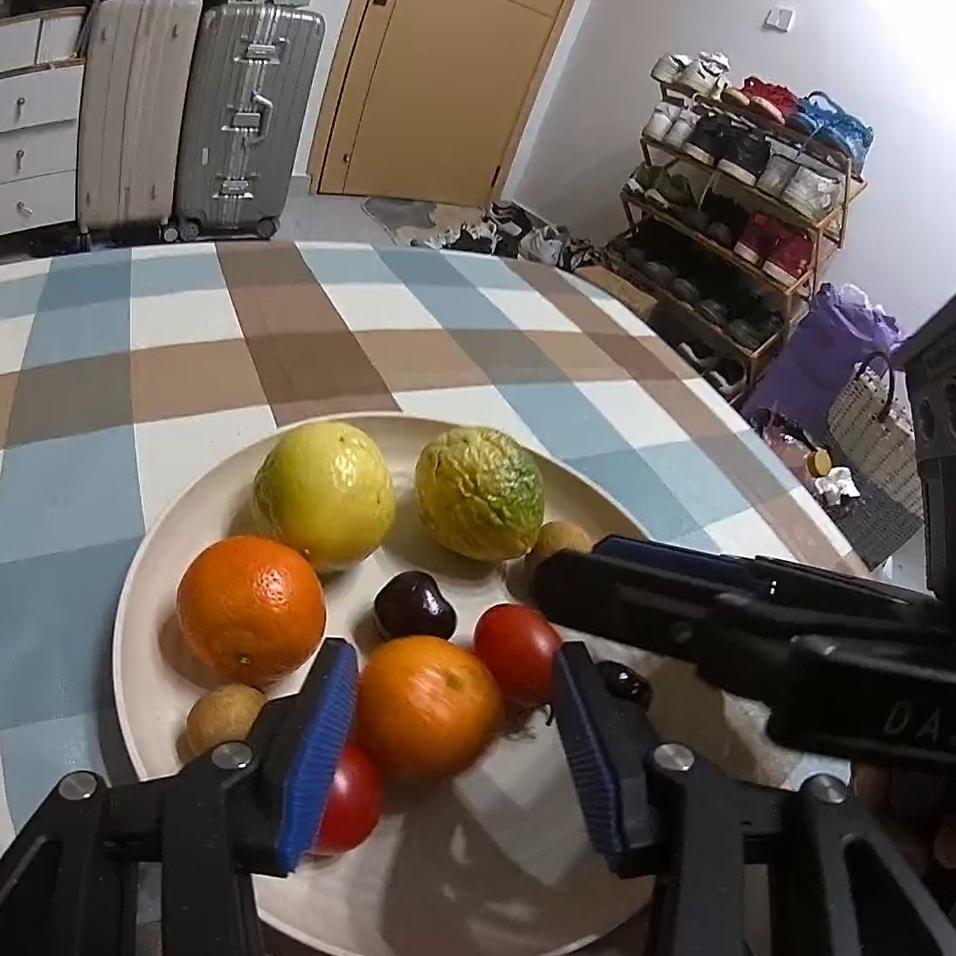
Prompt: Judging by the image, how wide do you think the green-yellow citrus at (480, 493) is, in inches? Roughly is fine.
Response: 2

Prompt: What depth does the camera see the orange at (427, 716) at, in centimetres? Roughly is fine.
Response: 12

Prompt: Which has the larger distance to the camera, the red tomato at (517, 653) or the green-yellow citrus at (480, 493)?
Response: green-yellow citrus

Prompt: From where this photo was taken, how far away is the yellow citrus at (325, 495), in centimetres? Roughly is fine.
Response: 15

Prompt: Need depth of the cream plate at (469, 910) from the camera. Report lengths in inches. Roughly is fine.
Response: 5

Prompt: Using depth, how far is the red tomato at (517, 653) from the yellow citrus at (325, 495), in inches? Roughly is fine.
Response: 3

